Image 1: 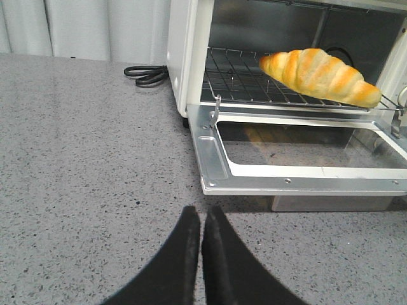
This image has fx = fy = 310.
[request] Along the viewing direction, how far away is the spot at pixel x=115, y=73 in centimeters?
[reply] 57.9
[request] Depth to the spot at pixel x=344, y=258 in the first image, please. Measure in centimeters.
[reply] 27.3
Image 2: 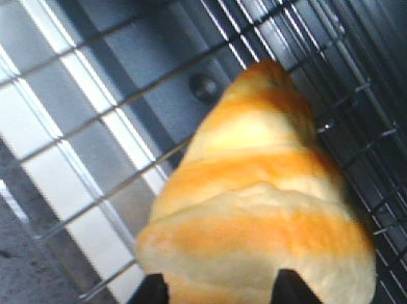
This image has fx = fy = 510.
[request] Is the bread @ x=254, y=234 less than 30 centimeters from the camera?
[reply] yep
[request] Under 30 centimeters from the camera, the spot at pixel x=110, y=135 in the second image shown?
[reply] yep
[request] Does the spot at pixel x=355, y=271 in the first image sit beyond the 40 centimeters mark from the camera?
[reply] nope
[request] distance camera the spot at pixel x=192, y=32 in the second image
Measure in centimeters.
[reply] 26.4
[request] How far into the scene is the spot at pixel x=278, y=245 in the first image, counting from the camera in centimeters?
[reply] 27.6
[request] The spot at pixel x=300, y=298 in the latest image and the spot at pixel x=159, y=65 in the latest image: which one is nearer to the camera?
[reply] spot at pixel x=300, y=298 in the latest image
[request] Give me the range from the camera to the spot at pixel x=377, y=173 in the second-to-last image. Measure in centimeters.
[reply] 33.9
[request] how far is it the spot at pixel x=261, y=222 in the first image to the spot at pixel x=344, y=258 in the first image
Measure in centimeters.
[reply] 7.6
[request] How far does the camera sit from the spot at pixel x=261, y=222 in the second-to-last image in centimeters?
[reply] 29.6
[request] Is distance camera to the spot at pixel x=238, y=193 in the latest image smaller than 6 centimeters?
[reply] nope
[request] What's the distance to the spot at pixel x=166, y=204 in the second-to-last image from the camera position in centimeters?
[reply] 30.0
